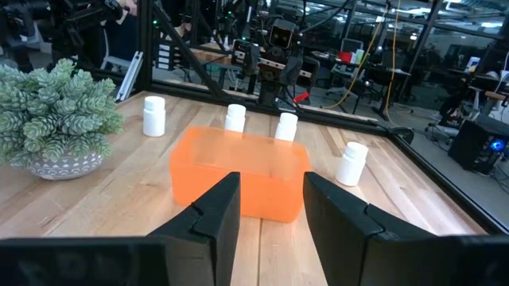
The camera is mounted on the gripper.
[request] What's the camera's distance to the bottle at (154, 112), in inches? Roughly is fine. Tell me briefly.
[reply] Relative to the camera, the bottle at (154, 112) sits at a depth of 19 inches.
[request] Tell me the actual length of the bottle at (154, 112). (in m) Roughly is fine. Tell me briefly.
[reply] In real life, the bottle at (154, 112) is about 0.08 metres long.
